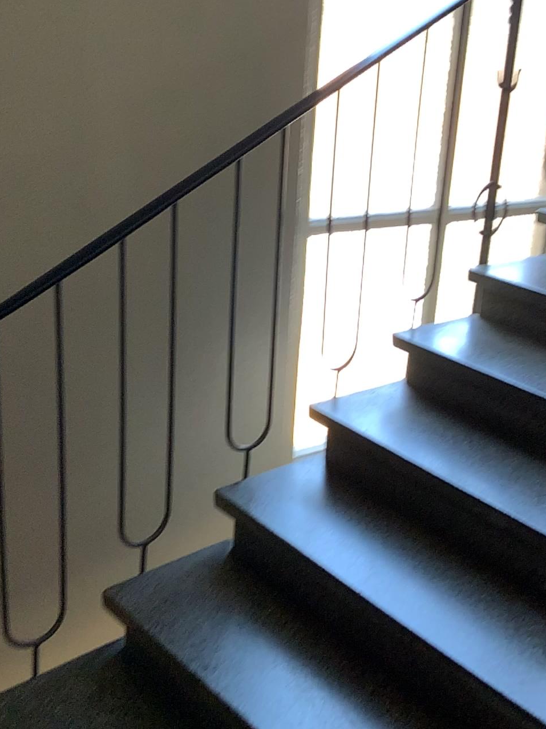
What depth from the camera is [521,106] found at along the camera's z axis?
3.35 metres

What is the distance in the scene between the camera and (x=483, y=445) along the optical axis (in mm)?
2385

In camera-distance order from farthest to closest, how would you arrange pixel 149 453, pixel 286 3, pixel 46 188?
1. pixel 149 453
2. pixel 286 3
3. pixel 46 188

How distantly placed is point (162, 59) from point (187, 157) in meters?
0.27

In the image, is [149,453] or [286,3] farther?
[149,453]

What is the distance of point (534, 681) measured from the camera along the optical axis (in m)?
1.78

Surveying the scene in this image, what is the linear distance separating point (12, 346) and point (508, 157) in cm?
201

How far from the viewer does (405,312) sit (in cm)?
325

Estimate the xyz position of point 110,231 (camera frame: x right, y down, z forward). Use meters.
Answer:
(-0.41, -0.33, 2.28)

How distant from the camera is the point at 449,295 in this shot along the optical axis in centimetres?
331

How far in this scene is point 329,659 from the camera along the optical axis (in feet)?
6.68

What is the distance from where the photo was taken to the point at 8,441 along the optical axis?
245 cm

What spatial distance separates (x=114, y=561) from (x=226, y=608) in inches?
25.3

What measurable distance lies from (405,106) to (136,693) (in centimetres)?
185

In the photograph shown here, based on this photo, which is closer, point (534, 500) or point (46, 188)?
point (534, 500)

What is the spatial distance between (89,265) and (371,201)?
107cm

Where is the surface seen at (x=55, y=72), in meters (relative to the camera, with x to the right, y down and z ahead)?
(-0.52, -0.70, 2.15)

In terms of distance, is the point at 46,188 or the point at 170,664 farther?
the point at 46,188

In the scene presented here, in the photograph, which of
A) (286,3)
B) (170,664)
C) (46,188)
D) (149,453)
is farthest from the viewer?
(149,453)

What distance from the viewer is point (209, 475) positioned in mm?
2832

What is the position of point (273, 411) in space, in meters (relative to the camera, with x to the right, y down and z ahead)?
(0.00, 0.15, 2.93)

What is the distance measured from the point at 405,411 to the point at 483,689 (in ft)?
3.00

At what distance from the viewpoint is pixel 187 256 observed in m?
2.53
